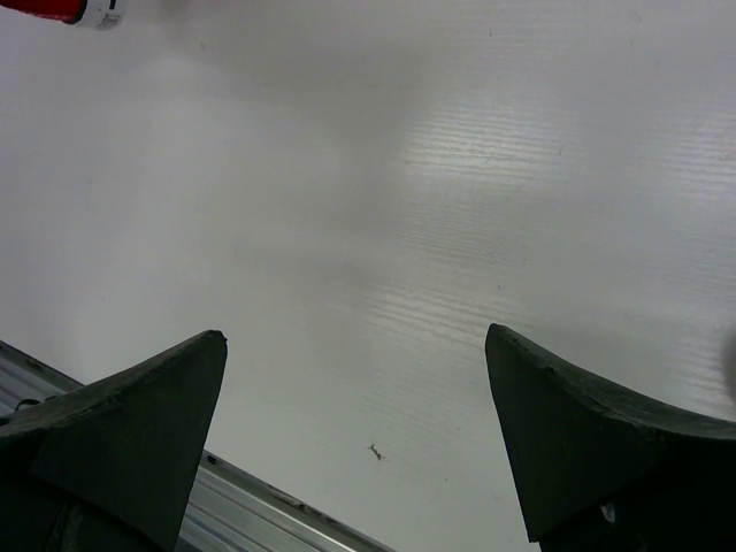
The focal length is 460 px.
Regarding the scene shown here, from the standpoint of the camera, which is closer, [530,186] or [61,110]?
[530,186]

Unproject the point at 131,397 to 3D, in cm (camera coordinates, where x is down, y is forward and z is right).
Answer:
(2.4, 9.1, -4.8)

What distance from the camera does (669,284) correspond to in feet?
0.721

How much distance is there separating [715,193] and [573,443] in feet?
0.602

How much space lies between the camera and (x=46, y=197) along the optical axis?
1.510ft

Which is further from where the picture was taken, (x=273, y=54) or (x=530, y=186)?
(x=273, y=54)

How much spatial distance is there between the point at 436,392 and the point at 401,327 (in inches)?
1.84

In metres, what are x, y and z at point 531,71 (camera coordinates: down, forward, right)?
(-0.107, 0.234, 0.084)

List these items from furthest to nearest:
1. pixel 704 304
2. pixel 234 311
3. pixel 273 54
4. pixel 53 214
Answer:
1. pixel 53 214
2. pixel 234 311
3. pixel 273 54
4. pixel 704 304

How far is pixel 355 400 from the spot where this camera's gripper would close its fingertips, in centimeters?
18.2

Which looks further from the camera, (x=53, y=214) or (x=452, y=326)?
(x=53, y=214)

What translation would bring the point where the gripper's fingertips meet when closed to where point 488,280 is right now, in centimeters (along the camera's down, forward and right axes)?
(-1.9, 11.2, 7.3)

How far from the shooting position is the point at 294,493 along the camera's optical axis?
36.1 centimetres

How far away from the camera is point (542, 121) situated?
23.5cm

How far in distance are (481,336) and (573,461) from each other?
18.4 centimetres

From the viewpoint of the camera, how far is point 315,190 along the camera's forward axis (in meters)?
0.307

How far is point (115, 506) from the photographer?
0.086m

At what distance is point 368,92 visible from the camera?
0.911 feet

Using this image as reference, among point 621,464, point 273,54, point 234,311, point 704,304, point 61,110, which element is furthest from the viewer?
point 61,110

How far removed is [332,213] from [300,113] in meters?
0.070

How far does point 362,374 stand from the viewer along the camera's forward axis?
0.313 meters

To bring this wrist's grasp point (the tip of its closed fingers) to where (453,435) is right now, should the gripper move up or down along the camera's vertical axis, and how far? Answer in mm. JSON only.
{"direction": "down", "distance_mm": 80}

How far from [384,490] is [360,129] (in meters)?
0.246

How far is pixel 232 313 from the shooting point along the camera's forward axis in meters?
0.361

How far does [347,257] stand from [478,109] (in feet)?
0.397

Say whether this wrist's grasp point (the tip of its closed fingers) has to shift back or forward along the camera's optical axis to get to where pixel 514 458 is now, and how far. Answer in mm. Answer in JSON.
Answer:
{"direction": "back", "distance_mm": 27}

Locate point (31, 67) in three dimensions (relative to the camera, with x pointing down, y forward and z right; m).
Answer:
(-0.206, 0.436, -0.329)
